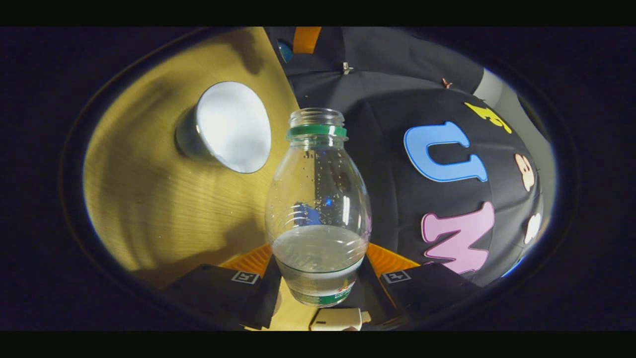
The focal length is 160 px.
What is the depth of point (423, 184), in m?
0.43
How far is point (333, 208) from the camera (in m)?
0.07
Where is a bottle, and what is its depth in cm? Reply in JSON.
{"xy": [318, 199], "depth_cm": 7.4}
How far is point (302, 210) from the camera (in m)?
0.07
